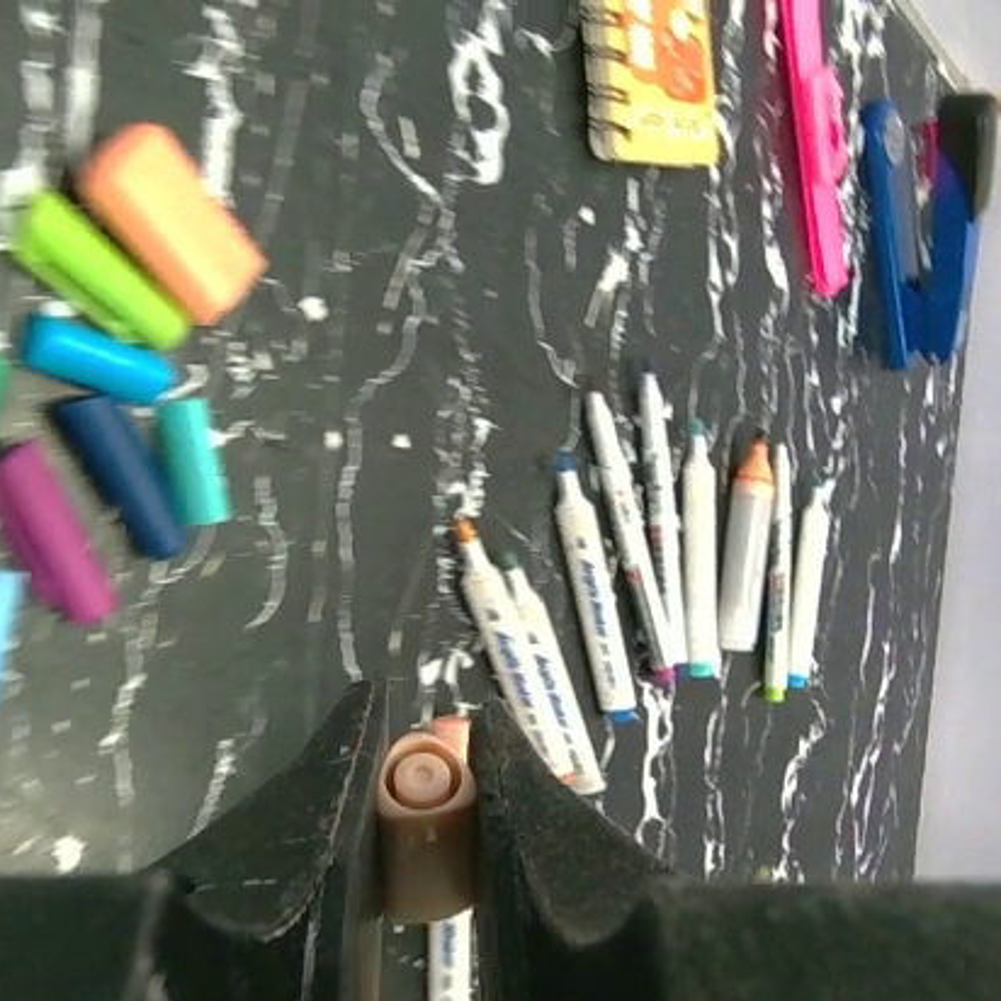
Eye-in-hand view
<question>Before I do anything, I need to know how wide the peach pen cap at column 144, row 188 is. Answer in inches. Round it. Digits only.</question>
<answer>1</answer>
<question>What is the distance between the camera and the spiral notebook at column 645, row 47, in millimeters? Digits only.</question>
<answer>342</answer>
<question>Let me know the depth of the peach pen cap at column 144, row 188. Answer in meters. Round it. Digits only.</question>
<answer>0.20</answer>
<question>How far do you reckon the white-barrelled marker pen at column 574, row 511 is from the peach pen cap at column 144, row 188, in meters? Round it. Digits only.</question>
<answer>0.19</answer>
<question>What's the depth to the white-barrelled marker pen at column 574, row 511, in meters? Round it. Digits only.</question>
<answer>0.34</answer>
